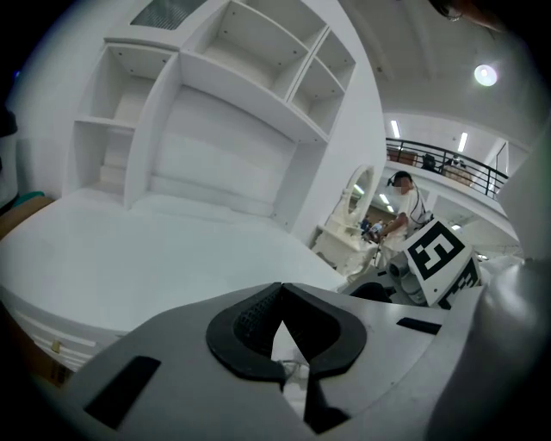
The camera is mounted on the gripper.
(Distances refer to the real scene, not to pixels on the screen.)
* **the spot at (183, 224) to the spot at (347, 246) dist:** 1.087 m
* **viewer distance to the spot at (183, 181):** 0.511 m
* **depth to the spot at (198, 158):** 0.511 m
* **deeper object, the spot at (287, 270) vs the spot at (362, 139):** The spot at (362, 139)
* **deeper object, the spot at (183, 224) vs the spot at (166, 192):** The spot at (166, 192)
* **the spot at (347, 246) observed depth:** 0.982 m
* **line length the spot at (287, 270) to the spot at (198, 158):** 0.604 m
